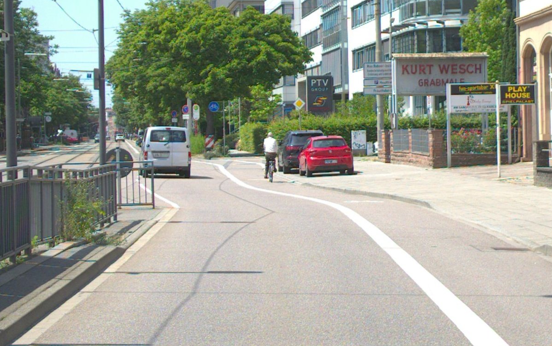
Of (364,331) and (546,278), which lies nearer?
(364,331)

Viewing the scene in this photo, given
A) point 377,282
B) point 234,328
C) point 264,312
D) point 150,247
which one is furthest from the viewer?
point 150,247

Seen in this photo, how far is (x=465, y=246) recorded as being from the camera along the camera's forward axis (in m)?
20.6

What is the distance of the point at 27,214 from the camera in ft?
52.2

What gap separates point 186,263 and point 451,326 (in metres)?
6.28

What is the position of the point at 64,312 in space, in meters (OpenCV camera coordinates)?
(-1.74, 1.14, 13.09)

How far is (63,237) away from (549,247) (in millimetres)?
6347

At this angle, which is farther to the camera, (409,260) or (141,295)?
(409,260)

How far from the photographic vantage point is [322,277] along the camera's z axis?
16.3 meters

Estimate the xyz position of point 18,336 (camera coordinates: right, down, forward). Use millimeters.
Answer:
(-1808, 1137, 11165)

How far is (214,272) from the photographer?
16770mm

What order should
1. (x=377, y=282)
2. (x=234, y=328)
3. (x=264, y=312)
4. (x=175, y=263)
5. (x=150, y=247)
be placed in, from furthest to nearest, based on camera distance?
(x=150, y=247) → (x=175, y=263) → (x=377, y=282) → (x=264, y=312) → (x=234, y=328)

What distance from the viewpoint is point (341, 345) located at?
1124 centimetres

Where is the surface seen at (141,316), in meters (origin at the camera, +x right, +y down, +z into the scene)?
(-1.08, 1.14, 12.81)

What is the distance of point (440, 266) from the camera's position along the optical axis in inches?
697

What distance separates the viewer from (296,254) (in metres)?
19.1

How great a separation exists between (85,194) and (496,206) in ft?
42.7

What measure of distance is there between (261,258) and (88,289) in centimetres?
393

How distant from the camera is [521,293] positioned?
14.7m

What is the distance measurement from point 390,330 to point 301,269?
5214mm

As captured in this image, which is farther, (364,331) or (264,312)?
(264,312)

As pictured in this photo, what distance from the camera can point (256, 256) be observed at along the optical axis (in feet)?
61.7

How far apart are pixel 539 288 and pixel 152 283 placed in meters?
3.76
